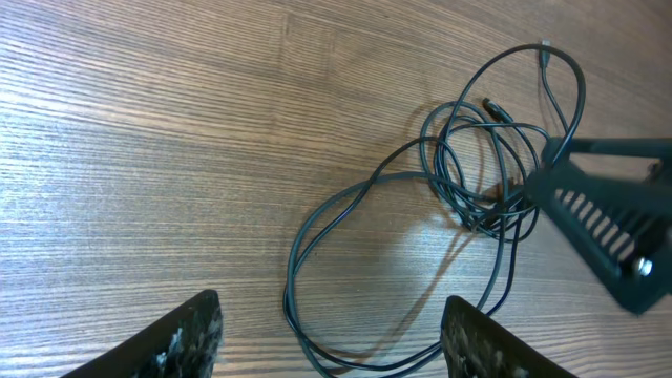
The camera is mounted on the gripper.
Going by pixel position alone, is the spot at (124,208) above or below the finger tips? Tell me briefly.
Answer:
The spot at (124,208) appears above the finger tips in the 2D image.
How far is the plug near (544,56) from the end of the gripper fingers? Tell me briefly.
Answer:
Around 14.9 inches, I'd say.
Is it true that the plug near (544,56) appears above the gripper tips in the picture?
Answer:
Yes.
